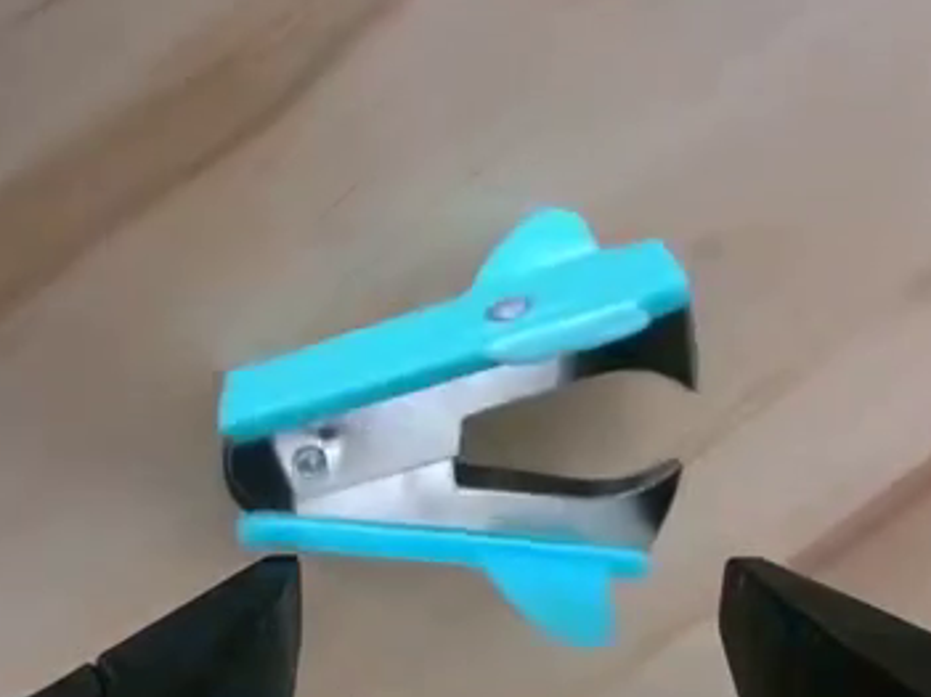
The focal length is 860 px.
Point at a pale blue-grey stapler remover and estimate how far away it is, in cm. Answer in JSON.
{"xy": [351, 481], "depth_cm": 10.0}
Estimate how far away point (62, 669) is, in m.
0.120
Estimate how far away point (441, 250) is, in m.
0.105
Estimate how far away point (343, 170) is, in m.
0.095
